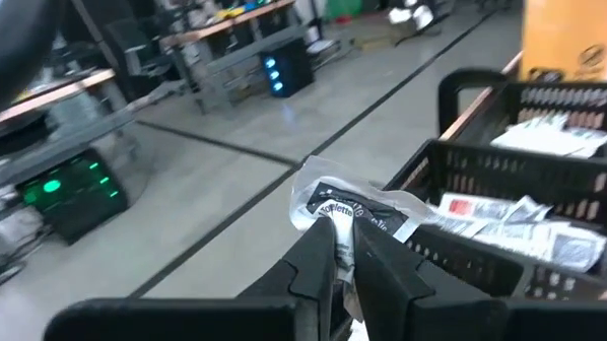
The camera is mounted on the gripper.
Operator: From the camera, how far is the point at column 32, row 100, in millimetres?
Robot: 1989
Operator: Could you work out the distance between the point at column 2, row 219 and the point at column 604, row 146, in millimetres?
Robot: 2642
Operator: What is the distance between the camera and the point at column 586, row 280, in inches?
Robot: 6.6
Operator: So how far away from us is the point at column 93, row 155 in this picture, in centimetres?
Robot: 206.8
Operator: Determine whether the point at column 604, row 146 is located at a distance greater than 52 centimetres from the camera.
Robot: no
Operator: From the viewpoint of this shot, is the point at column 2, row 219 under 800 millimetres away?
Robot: no
